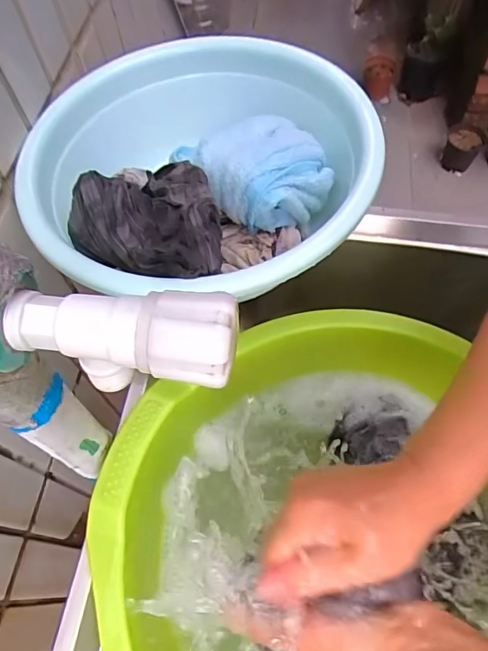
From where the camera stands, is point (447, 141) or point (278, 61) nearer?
point (278, 61)

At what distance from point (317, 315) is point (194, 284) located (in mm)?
146

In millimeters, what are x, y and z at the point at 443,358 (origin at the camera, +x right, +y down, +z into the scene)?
(187, 31, 442)

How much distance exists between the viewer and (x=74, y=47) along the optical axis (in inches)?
20.88

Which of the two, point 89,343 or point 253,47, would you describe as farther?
point 253,47

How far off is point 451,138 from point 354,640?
1562 mm

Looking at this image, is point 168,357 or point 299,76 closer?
point 168,357

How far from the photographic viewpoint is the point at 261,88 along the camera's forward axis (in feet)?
1.704

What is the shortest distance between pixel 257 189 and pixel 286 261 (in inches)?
3.21

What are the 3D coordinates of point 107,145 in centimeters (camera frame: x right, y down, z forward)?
(-17.4, -22.9, 59.9)

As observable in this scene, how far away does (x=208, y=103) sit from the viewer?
550 millimetres

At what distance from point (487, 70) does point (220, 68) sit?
1.211 m

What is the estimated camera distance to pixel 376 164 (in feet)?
1.299

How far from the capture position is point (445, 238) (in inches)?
20.26

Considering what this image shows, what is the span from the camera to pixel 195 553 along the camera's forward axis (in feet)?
1.123

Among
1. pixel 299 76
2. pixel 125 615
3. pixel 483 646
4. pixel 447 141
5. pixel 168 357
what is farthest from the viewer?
pixel 447 141

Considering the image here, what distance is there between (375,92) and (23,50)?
1517 millimetres

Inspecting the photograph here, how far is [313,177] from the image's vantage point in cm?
42.4

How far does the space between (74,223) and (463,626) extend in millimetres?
397

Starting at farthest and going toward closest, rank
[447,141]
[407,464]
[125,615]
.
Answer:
[447,141]
[125,615]
[407,464]

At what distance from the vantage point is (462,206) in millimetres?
1573

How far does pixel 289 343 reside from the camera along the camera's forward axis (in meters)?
0.453

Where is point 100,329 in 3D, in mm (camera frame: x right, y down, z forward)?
(-53, 1, 172)
